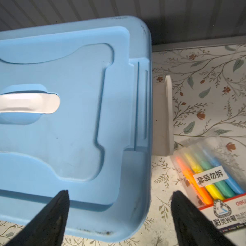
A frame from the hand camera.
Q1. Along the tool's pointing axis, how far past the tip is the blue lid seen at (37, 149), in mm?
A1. 62 mm

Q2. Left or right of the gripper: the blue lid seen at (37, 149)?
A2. left

